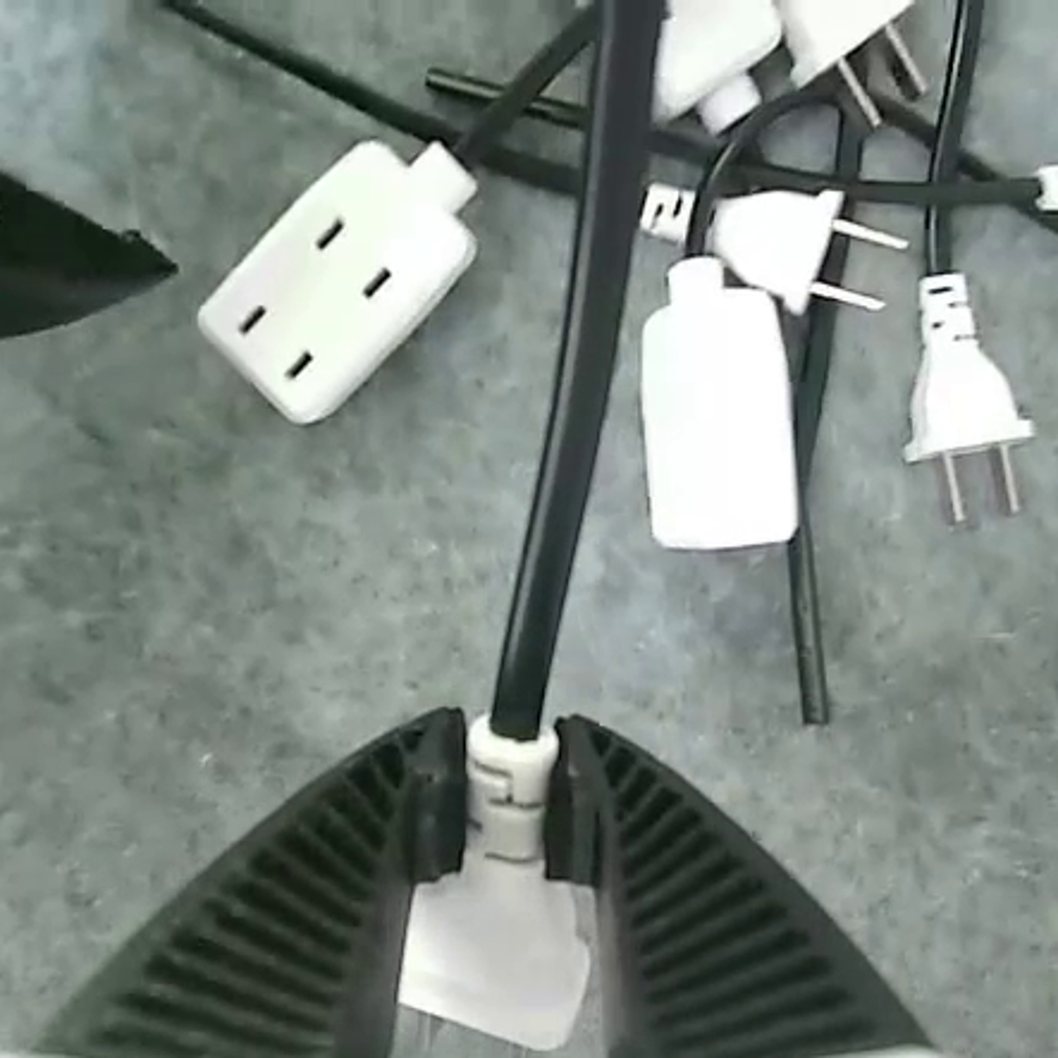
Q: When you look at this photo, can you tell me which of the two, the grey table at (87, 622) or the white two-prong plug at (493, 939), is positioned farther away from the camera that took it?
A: grey table
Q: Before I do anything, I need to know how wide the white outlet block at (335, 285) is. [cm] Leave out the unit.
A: 3.3
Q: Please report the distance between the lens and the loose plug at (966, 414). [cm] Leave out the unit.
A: 23.1
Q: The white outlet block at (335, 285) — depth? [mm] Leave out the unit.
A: 206
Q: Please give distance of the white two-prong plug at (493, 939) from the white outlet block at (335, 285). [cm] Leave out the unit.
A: 12.8
